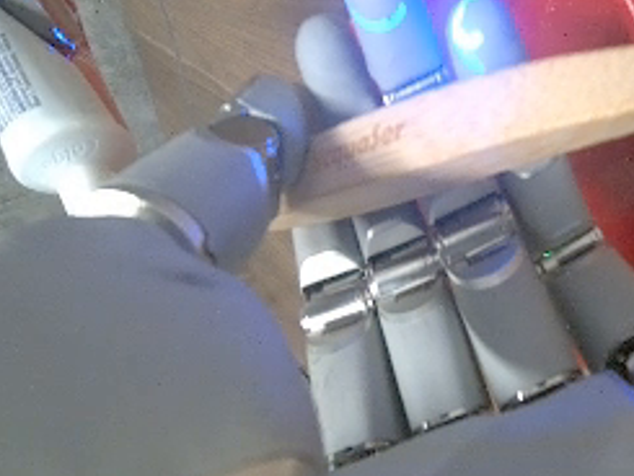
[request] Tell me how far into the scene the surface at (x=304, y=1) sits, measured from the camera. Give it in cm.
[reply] about 40.5 centimetres
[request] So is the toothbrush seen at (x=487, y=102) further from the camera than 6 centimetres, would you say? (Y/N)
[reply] Y
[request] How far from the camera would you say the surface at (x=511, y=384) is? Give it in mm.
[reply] about 92 millimetres
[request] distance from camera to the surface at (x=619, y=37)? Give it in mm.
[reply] about 184 millimetres
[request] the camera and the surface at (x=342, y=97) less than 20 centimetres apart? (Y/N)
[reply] Y
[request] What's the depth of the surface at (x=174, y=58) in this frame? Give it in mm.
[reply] about 765 millimetres
